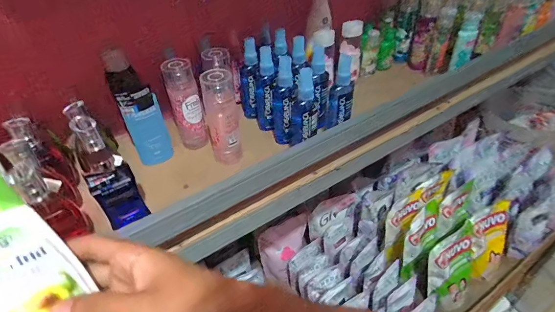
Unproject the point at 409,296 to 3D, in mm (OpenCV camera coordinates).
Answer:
(263, 280, 641)

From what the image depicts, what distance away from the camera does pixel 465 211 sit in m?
0.81

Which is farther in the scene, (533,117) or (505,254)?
(533,117)

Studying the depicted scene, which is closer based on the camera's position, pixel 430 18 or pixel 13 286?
pixel 13 286

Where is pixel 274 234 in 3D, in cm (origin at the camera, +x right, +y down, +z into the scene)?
(-0.7, 18.2, 75.2)

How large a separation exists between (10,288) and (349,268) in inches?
25.69

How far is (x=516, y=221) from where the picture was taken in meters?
0.80

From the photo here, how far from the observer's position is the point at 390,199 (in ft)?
2.90

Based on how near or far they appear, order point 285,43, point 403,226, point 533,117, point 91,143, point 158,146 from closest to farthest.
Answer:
point 91,143 → point 158,146 → point 285,43 → point 403,226 → point 533,117

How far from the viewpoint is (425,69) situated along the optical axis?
768 mm

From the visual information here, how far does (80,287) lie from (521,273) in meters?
0.99

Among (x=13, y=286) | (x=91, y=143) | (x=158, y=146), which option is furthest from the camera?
(x=158, y=146)

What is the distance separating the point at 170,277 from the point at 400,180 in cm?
77.2

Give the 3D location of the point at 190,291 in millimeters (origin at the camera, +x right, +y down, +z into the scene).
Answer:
(-66, 102, 243)

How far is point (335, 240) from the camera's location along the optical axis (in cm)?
80.2

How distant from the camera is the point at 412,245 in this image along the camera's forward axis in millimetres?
732

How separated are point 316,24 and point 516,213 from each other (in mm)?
676

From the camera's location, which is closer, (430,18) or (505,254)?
(430,18)

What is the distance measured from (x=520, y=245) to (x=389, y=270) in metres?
0.39

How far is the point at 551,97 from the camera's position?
1.05 metres

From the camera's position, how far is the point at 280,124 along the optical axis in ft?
1.78

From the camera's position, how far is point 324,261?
743 millimetres

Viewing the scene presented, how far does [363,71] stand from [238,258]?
508mm
